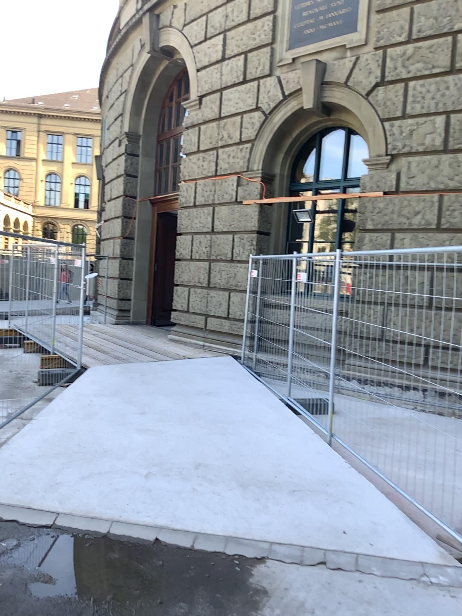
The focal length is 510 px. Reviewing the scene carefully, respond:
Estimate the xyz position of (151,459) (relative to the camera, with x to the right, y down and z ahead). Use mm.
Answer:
(-663, 1337, 4324)

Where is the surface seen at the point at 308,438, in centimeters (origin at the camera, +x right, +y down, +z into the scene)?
(76, 133, 499)

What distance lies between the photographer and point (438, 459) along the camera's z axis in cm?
465

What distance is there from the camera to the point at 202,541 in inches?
128

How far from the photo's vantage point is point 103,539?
3.21m

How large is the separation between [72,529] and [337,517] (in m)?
1.78

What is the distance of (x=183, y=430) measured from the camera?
16.3ft

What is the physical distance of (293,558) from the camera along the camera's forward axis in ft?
10.2

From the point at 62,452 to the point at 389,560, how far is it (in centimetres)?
273

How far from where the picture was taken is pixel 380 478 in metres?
4.32

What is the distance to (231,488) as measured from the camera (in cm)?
392

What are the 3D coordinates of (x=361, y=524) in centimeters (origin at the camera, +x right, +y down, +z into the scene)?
(89, 153, 350)

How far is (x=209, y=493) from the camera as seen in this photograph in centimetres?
383

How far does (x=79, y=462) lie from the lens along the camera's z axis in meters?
4.22
